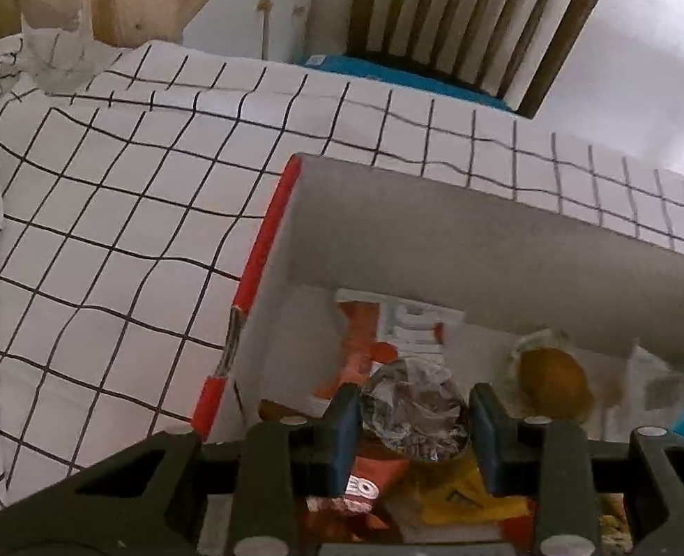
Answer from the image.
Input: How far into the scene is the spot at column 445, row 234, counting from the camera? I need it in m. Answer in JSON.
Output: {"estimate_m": 0.258}
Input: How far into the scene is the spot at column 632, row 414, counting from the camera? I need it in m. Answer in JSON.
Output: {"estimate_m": 0.270}
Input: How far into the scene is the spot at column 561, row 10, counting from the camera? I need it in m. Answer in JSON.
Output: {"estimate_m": 0.785}
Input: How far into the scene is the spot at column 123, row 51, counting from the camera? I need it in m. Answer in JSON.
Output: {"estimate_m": 0.425}
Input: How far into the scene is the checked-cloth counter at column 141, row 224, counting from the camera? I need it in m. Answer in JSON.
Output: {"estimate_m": 0.331}
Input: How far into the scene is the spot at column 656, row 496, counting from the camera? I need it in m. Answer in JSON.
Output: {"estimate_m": 0.064}
